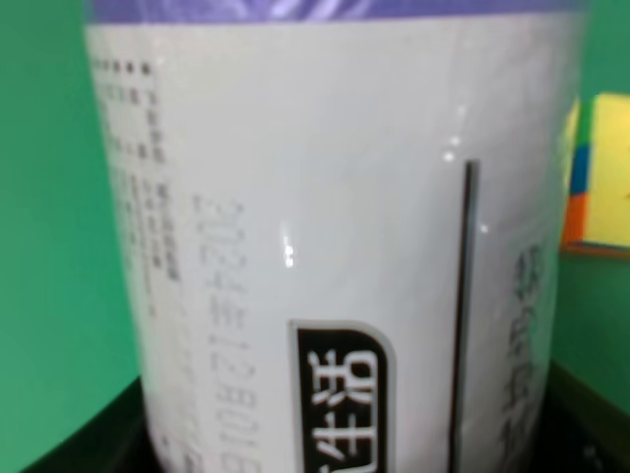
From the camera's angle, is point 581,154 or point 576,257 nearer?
point 581,154

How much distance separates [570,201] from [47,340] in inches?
8.70

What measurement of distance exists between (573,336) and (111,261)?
207 millimetres

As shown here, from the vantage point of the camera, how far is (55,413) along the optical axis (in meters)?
0.257

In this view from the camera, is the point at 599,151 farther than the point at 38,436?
No

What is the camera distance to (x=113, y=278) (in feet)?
0.849

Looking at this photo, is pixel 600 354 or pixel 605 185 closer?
pixel 605 185

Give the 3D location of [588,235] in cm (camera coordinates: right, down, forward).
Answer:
(9.6, -0.2, 21.5)

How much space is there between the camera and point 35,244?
0.845ft

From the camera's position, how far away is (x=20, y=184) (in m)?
0.258

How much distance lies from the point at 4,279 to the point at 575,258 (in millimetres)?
249

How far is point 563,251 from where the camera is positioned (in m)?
0.265

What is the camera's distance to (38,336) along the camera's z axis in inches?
10.10

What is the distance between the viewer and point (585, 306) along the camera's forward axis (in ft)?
0.887

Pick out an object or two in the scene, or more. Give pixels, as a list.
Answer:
- can [325, 255]

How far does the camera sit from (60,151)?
259 millimetres

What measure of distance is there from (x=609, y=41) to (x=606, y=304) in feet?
0.395

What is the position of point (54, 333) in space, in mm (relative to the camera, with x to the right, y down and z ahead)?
(-113, 40, 257)
